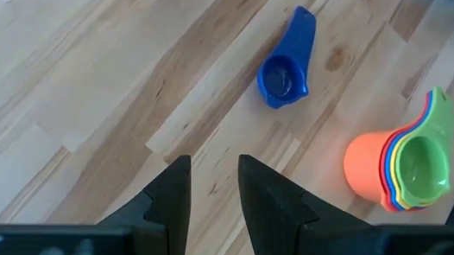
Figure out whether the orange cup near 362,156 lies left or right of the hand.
right
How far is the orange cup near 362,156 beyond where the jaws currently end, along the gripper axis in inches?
6.6
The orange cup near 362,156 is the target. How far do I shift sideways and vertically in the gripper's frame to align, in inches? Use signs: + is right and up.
[6.7, -3.2]
